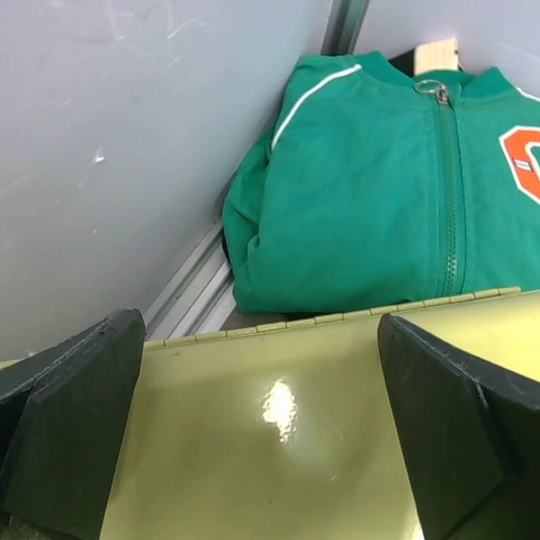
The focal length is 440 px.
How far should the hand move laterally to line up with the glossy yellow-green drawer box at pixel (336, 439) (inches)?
About 1.0 in to the right, I think.
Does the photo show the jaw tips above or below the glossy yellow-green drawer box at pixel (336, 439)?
In the photo, the jaw tips are above the glossy yellow-green drawer box at pixel (336, 439).
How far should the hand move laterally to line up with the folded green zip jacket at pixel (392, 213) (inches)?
About 3.5 in to the right, I think.
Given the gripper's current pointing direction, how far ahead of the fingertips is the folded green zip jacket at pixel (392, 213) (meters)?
Roughly 0.145 m ahead of the tips.
